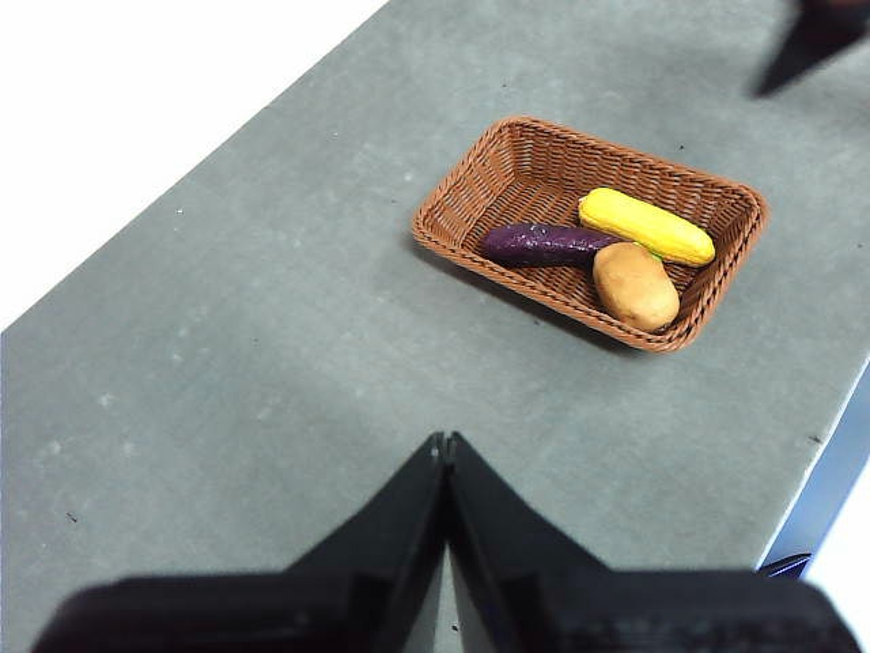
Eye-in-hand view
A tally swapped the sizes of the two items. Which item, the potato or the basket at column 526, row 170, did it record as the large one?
the potato
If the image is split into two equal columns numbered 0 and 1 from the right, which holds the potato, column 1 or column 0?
column 0
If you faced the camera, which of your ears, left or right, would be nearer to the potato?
left
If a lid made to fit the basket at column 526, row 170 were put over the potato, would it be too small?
no
